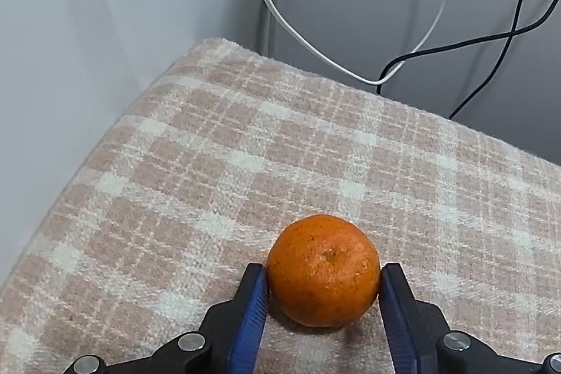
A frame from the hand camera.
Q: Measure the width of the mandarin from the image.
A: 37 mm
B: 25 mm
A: A
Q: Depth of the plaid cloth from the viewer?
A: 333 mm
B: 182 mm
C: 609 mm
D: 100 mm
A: B
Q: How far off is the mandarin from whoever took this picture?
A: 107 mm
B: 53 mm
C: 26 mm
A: A
